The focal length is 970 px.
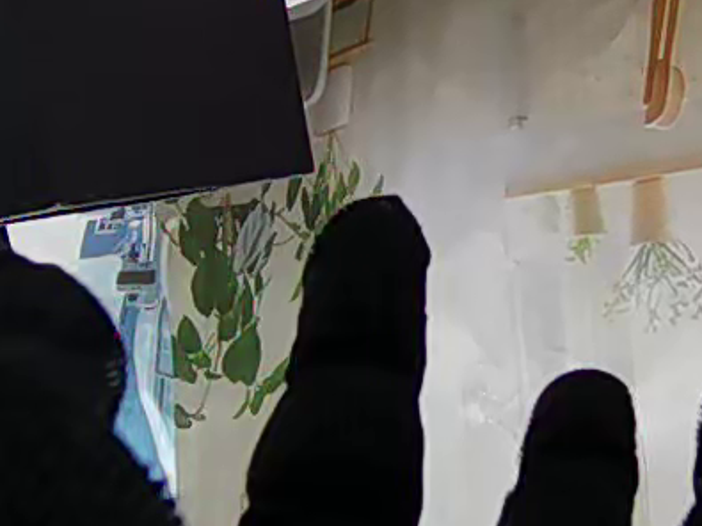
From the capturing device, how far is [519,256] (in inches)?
31.42

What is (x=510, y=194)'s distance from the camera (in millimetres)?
806

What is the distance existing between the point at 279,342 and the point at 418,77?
331mm

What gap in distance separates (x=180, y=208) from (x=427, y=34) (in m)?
0.458

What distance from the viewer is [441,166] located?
0.860m

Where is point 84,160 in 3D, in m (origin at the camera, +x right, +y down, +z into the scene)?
(-0.103, -0.042, 0.410)

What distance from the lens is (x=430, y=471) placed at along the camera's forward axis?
0.878 meters

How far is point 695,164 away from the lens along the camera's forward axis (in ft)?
2.241

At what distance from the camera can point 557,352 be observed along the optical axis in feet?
2.538

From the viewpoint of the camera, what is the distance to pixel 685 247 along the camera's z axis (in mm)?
690

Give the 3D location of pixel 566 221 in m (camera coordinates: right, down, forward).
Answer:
(0.175, -0.034, 0.764)

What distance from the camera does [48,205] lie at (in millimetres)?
403

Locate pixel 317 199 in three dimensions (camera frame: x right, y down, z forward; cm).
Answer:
(-2.8, -6.5, 100.2)

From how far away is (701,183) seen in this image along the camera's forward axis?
681 millimetres
